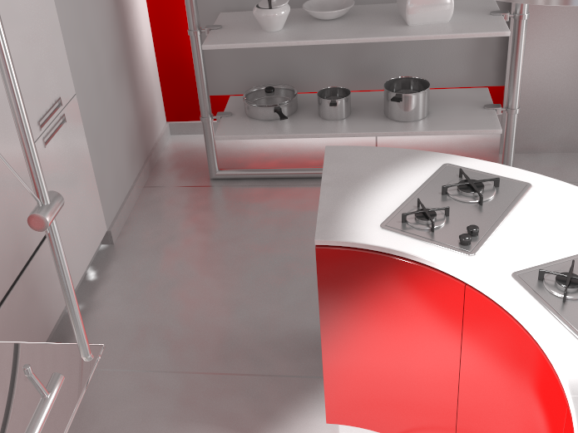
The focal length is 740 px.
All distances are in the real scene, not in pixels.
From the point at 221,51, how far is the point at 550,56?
182 cm

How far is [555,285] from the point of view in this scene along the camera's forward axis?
195cm

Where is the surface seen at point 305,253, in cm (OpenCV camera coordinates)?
(8, 18, 367)

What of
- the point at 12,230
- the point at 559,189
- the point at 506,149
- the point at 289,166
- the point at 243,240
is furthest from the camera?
the point at 289,166

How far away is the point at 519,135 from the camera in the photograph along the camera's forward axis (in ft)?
14.1

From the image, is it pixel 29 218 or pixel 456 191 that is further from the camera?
pixel 456 191

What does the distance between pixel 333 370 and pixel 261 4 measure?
201 centimetres

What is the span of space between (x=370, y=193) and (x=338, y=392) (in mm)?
694

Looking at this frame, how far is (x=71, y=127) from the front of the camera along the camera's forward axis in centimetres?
334

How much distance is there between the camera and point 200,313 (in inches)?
131

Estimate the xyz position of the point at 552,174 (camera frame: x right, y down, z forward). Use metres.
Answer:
(1.44, -0.23, 4.14)

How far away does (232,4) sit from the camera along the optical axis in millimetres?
4102

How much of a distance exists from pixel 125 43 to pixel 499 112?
2.07 meters

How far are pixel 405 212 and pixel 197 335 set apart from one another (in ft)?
4.25

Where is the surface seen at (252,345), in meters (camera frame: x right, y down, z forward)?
(-0.16, 0.54, 3.14)

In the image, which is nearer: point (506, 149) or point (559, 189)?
point (559, 189)

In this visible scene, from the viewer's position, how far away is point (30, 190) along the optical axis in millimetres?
626

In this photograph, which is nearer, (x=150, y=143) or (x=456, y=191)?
(x=456, y=191)

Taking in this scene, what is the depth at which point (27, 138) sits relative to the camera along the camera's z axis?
0.61 metres

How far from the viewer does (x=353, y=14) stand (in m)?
3.86

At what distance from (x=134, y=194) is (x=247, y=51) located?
41.4 inches

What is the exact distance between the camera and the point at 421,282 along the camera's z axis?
7.07ft

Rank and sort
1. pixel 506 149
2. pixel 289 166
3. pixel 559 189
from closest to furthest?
pixel 559 189 → pixel 506 149 → pixel 289 166
